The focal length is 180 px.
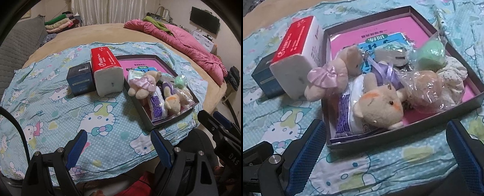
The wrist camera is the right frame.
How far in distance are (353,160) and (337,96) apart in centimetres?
9.3

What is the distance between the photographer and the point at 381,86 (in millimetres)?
218

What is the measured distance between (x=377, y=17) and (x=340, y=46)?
118 mm

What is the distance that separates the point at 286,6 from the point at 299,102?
69.5cm

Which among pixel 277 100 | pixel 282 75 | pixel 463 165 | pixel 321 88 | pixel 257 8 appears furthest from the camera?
pixel 257 8

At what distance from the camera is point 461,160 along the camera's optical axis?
87mm

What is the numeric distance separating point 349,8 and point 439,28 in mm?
313

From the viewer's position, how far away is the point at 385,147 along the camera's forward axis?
0.741 ft

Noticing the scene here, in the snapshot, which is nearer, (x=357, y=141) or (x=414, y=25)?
(x=357, y=141)

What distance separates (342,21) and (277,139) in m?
0.374

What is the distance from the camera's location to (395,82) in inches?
9.23

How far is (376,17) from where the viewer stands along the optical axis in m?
0.409

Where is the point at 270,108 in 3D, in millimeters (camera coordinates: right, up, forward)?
(-198, -28, 347)

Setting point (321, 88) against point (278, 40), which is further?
point (278, 40)

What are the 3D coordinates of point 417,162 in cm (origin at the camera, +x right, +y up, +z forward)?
(6.3, -8.1, 20.5)

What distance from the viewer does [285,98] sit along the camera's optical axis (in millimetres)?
351

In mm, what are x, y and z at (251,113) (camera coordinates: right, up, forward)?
(-252, -44, 350)

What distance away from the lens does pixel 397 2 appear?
48.1 centimetres

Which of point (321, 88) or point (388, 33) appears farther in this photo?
point (388, 33)

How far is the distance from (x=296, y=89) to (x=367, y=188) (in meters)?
0.216

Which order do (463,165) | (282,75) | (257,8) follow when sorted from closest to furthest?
(463,165)
(282,75)
(257,8)

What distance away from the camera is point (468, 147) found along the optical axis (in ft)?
0.272

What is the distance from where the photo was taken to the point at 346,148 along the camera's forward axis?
22.7 centimetres
